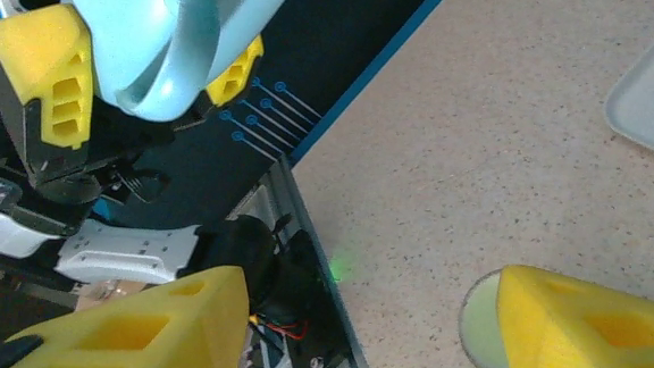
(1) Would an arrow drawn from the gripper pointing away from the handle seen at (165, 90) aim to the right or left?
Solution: right
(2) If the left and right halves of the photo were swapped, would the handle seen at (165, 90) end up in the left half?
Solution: no
